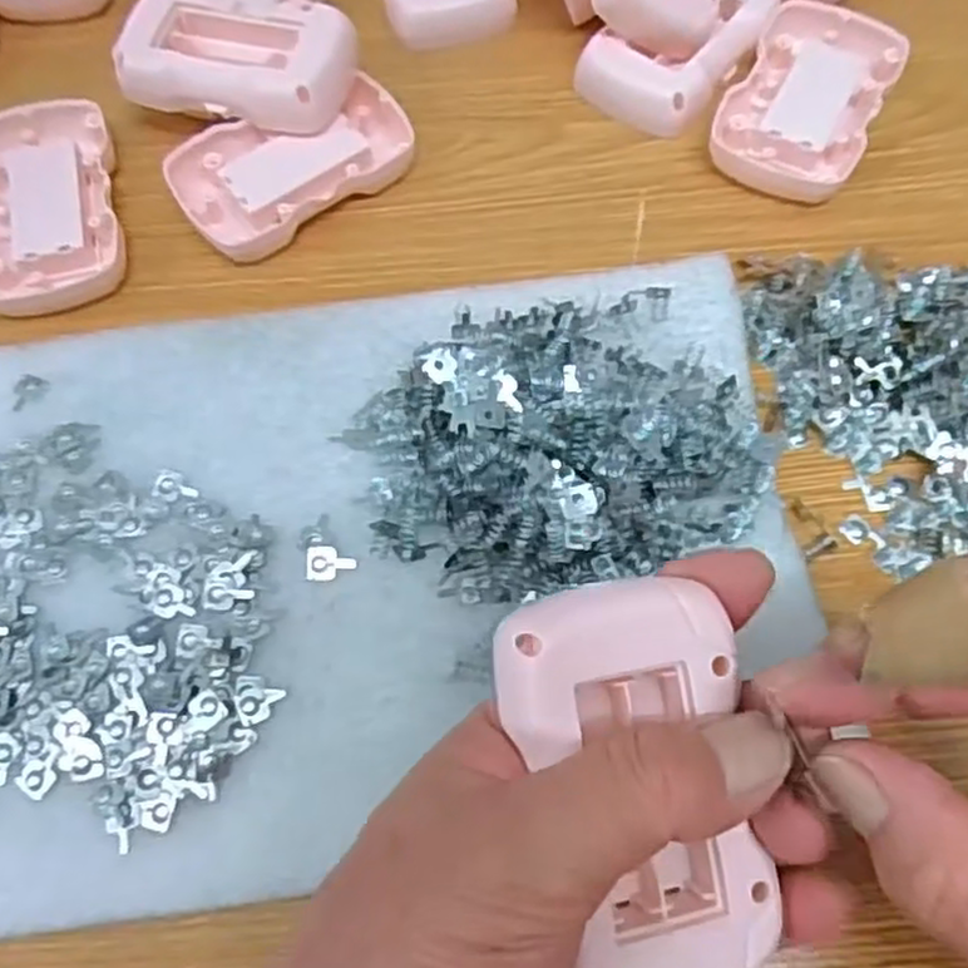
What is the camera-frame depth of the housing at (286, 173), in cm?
34.1
